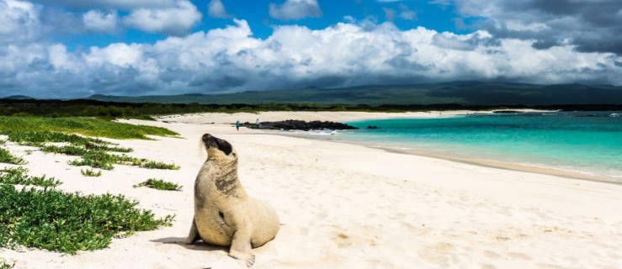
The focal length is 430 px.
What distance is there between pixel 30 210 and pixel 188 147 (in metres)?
14.8

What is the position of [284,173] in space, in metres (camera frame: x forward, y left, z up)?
(13.94, 0.85, -1.27)

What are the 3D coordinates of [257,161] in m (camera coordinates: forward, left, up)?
(17.11, 2.14, -1.09)

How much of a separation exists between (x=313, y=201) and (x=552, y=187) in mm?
9073

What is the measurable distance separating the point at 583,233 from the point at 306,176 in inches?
302

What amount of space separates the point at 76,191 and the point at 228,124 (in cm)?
5436

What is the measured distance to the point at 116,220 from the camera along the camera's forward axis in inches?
250

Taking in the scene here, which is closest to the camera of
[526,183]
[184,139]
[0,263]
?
[0,263]

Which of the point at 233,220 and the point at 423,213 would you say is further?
the point at 423,213

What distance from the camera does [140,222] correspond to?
259 inches

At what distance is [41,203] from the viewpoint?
6.31 meters

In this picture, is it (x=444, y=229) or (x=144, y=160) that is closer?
(x=444, y=229)

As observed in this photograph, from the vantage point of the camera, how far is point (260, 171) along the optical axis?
14.2 m

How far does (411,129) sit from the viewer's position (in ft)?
203

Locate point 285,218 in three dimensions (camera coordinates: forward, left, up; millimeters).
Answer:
(8367, 491, -1628)

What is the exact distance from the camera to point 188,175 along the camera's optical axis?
1198 cm

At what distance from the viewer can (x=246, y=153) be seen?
2045 cm

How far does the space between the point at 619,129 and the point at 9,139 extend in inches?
2598

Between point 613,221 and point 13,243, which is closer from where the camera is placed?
point 13,243

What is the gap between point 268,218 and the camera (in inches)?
255

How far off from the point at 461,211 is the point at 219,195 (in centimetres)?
610

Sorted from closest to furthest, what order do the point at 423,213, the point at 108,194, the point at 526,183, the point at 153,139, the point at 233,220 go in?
the point at 233,220, the point at 108,194, the point at 423,213, the point at 526,183, the point at 153,139

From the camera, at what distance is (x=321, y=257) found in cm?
604
